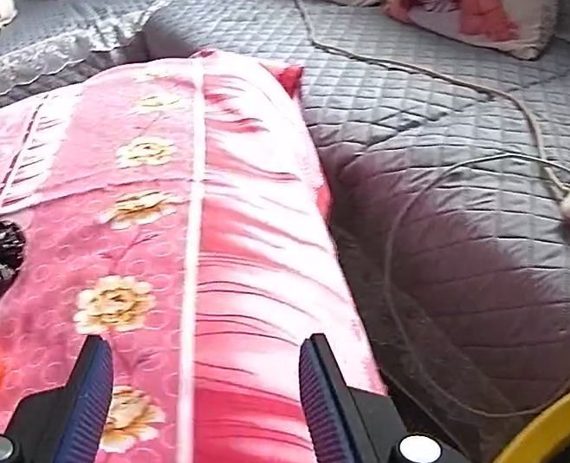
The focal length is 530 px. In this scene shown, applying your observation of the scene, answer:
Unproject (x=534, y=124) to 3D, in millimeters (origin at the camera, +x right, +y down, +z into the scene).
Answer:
(326, -133, 628)

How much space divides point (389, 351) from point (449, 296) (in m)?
0.16

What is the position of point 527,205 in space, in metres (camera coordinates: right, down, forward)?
(0.254, -0.025, 0.514)

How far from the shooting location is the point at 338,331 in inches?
13.64

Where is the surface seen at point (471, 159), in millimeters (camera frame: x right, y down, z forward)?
(217, -80, 585)

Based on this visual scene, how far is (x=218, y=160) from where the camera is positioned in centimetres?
42.7

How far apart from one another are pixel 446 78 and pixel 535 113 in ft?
0.54

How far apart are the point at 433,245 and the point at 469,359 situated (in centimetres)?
12.6

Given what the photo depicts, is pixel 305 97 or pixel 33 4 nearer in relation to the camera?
pixel 305 97

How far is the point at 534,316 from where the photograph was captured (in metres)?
0.44

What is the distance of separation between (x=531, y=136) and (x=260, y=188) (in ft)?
1.30

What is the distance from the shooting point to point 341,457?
8.5cm

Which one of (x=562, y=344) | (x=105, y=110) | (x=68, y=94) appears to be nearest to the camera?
(x=562, y=344)

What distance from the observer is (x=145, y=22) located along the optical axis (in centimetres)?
138.0

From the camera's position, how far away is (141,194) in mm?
380

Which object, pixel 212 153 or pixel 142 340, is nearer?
pixel 142 340

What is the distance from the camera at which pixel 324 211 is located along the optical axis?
0.57m

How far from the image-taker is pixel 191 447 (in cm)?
22.6

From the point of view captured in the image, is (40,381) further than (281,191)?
No

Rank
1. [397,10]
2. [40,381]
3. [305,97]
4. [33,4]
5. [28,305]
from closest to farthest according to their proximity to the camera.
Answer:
[40,381] < [28,305] < [305,97] < [397,10] < [33,4]

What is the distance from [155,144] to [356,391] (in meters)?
0.37

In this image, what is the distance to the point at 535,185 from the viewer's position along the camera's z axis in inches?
21.14

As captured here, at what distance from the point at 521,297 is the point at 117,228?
352mm
